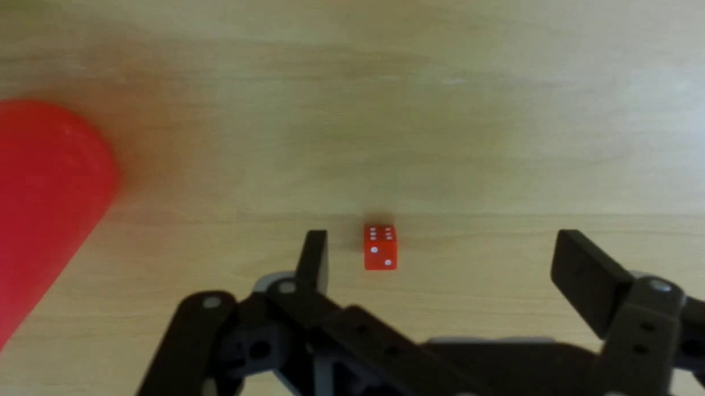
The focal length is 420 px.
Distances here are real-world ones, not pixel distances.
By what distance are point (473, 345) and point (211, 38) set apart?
14.3 cm

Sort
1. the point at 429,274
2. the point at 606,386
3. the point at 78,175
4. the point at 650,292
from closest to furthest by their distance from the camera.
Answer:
the point at 606,386, the point at 650,292, the point at 78,175, the point at 429,274

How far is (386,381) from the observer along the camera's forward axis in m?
0.076

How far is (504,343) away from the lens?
0.312ft

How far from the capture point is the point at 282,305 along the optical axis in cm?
10.7

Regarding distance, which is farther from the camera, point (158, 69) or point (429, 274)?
point (429, 274)

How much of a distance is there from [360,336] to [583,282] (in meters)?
0.089

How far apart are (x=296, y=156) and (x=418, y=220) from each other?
6.5cm

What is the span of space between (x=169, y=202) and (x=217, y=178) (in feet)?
0.088

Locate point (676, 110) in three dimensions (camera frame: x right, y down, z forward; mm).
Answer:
(137, -37, 177)

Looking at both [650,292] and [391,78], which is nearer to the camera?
[650,292]

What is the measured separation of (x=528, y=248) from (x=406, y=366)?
0.497 ft

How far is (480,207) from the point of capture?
19.7cm

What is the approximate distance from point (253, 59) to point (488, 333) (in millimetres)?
186

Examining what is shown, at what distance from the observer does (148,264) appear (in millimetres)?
211

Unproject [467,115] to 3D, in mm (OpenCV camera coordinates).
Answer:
(49, -35, 178)

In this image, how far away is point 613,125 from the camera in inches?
7.08

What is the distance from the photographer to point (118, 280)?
0.215 meters

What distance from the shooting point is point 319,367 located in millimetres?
96

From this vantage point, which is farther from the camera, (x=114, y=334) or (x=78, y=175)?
(x=114, y=334)

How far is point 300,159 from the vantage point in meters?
0.186

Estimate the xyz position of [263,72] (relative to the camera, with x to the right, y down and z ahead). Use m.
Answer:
(-0.036, -0.050, 0.169)

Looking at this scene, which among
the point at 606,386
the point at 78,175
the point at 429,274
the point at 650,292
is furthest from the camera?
the point at 429,274
